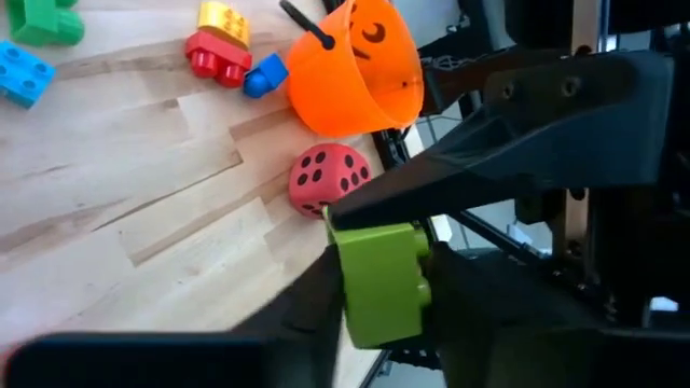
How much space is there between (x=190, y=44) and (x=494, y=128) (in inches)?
14.04

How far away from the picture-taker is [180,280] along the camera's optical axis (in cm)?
33.3

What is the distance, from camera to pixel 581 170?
0.091 m

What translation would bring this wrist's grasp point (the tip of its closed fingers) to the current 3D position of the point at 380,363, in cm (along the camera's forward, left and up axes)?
(43.7, -4.0, -24.3)

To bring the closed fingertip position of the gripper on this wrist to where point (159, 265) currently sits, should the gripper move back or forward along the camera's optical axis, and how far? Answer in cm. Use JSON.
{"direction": "forward", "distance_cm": 21.1}

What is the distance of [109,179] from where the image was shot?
0.980 feet

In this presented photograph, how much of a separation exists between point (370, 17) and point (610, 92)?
460 millimetres

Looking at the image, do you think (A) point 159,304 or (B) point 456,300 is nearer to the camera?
(B) point 456,300

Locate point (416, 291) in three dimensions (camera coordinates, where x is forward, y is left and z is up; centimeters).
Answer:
(9.4, -1.9, -2.6)

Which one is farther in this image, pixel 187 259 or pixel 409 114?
pixel 409 114

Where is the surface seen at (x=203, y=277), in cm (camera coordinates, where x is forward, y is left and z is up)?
(35.1, 14.6, -8.1)

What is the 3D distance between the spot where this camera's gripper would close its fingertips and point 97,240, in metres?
0.281

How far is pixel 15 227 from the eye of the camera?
249 millimetres

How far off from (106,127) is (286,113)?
0.219m

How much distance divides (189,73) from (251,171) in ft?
0.408

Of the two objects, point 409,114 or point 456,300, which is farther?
point 409,114

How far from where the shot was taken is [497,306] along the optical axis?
6.6 centimetres

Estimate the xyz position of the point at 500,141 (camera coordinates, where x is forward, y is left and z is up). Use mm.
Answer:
(107, -47, 17)

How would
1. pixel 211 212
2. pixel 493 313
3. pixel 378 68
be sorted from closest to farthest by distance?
pixel 493 313
pixel 211 212
pixel 378 68

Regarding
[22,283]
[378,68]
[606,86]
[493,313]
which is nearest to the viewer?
[493,313]

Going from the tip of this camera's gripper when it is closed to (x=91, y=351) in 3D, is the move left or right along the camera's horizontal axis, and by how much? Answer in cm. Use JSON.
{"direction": "left", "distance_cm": 3.6}

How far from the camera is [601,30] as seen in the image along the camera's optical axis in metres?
0.100

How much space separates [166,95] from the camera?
349 mm

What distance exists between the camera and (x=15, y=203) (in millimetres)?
251

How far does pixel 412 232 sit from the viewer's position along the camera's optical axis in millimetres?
93

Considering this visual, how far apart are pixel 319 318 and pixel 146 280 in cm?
30.6

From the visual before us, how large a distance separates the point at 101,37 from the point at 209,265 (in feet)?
0.766
